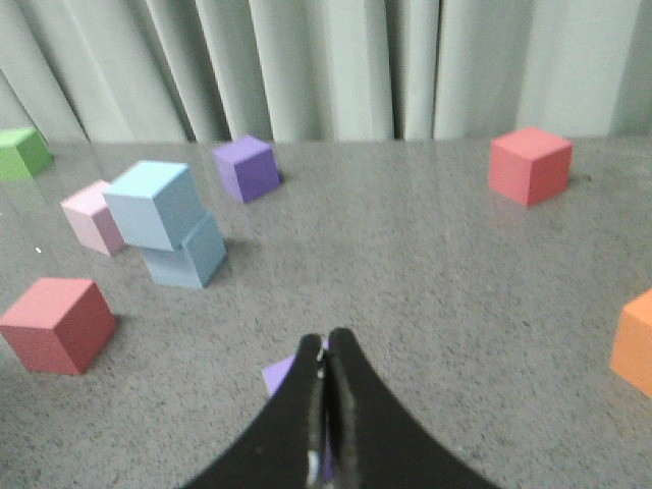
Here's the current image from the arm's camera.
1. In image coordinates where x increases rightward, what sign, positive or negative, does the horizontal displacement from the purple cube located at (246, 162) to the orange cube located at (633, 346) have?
positive
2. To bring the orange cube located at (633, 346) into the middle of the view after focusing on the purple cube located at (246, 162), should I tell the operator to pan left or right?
right
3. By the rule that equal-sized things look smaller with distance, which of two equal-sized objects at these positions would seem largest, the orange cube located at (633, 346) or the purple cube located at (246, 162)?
the orange cube
